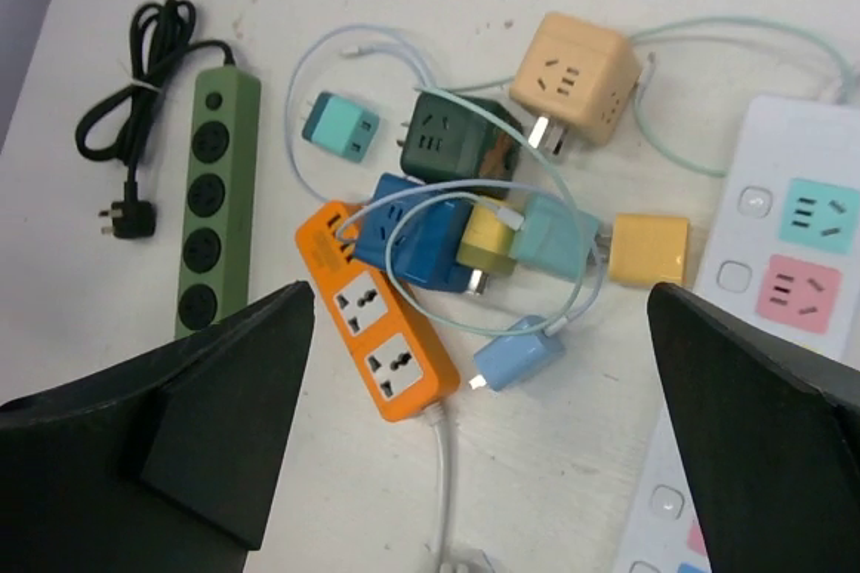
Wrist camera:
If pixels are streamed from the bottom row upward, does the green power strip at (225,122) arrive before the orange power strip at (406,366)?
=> no
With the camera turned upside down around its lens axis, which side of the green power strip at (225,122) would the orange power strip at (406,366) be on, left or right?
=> left
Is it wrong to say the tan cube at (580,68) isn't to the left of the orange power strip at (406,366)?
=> no
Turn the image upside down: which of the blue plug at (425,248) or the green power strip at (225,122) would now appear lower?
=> the green power strip
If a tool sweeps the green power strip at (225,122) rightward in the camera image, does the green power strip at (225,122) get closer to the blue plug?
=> yes
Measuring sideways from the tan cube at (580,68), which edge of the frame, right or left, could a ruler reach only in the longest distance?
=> left
